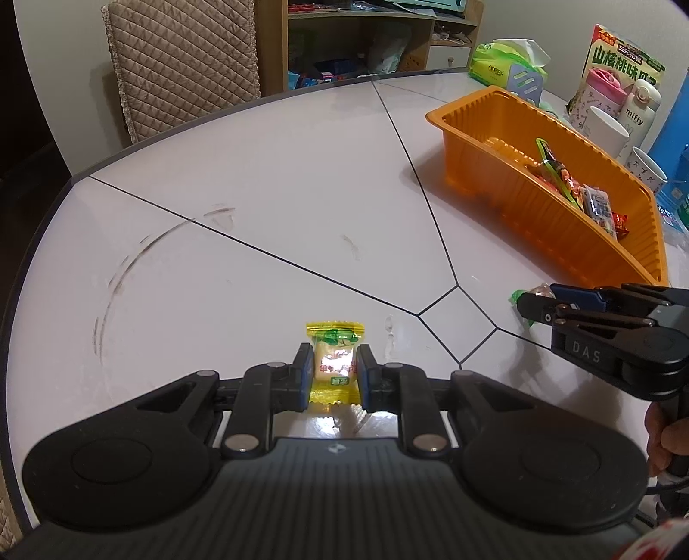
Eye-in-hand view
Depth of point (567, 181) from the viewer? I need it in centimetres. Estimated at 27.9 centimetres.
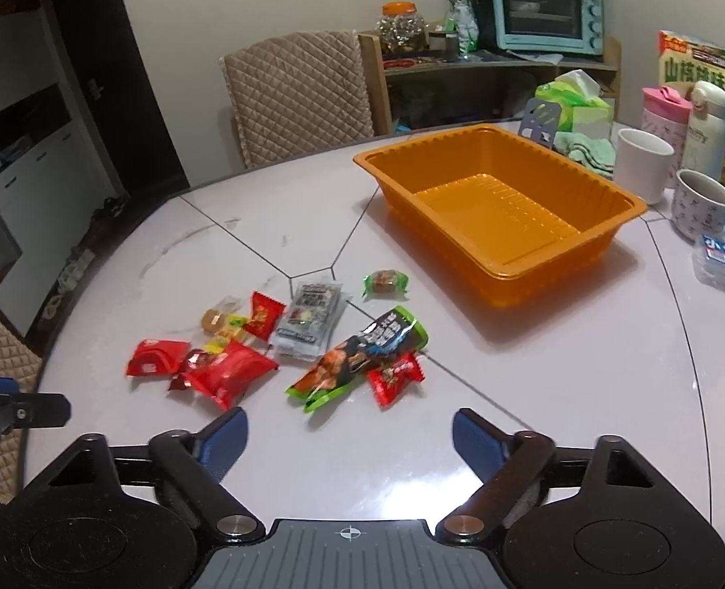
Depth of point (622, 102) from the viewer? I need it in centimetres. Estimated at 105.5 centimetres.
